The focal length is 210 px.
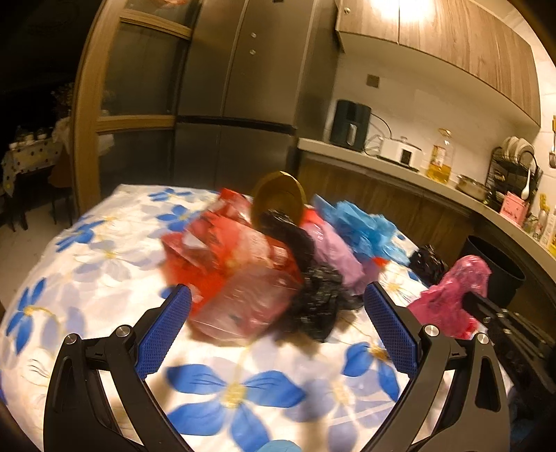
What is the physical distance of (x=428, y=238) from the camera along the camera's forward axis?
2.818ft

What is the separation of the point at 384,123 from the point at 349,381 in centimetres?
150.0

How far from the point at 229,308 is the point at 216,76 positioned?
3.626ft

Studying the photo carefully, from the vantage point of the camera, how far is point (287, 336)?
0.611ft

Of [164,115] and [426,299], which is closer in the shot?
[426,299]

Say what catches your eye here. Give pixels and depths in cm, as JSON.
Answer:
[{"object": "flowered tablecloth", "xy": [104, 278], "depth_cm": 18.1}, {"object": "red bag", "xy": [229, 264], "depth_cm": 15.7}, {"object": "blue bag", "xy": [361, 226], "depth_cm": 23.9}, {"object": "black bag", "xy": [312, 289], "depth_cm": 17.1}, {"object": "lilac bag", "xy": [334, 250], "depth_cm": 23.3}]

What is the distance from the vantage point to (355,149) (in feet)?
3.729

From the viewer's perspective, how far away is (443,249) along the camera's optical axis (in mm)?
837

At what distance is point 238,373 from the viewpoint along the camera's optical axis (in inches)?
5.46

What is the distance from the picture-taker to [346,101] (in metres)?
1.067

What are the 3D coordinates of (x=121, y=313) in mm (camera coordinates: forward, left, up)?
(154, 148, -82)

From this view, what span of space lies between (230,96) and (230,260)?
980 millimetres

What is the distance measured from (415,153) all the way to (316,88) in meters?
0.643

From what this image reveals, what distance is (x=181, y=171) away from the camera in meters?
1.144

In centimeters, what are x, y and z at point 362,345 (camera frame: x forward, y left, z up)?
(18.7, -9.1, -12.3)

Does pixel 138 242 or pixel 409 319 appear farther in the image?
pixel 138 242

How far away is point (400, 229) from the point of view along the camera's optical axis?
0.906m

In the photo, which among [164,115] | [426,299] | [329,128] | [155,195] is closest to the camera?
[426,299]
